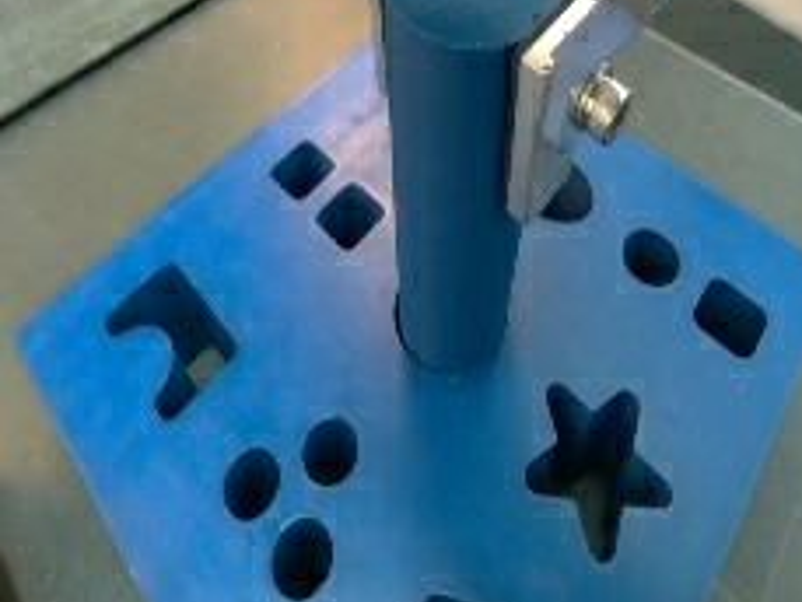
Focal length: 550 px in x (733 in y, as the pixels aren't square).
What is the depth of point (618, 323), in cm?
20.5
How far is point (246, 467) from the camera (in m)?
0.186
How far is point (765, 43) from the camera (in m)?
0.350
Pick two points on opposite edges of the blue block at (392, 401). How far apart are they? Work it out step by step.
Physical span ≈ 24.7 cm
Opposite edges: (81, 280), (730, 534)
Apparent span = √((730 - 81)² + (534 - 280)²) = 697 px
